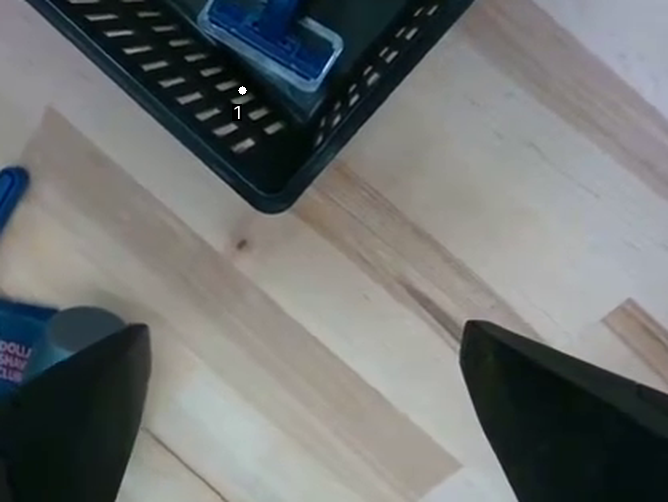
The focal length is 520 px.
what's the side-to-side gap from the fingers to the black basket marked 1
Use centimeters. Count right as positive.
-1.9
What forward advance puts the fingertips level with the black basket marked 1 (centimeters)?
8.4
